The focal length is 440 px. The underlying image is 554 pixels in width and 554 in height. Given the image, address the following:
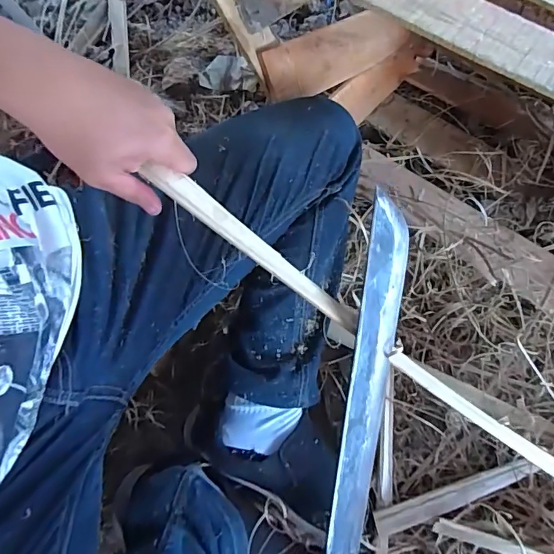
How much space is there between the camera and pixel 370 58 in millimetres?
602

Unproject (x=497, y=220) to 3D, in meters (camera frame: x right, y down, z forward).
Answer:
(0.322, -0.084, 0.597)

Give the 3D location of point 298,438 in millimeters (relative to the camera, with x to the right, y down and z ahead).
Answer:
(33, 178, 562)

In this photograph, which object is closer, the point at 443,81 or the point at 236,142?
the point at 236,142

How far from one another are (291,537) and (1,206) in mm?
466

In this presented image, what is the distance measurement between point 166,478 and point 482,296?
453 millimetres

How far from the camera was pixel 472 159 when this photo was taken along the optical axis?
2.027ft

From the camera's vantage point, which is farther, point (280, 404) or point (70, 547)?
point (280, 404)

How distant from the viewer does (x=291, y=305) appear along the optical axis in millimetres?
556

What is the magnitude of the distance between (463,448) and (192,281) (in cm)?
40.3

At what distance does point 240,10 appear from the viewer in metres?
0.50

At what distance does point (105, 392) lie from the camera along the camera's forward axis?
0.44m

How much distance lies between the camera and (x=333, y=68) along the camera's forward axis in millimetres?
577

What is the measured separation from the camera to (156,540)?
1.637ft

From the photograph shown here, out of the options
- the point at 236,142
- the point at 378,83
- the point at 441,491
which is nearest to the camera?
the point at 236,142

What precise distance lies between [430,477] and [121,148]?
54.7 cm

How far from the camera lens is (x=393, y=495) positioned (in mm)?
572

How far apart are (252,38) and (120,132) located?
0.32 metres

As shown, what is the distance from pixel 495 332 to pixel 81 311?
519mm

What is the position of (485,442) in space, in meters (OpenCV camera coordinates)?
(0.275, 0.205, 0.587)

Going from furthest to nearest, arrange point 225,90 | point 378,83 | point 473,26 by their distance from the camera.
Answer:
1. point 225,90
2. point 378,83
3. point 473,26

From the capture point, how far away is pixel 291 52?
54.1 cm

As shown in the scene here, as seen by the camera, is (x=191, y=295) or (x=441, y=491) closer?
(x=191, y=295)
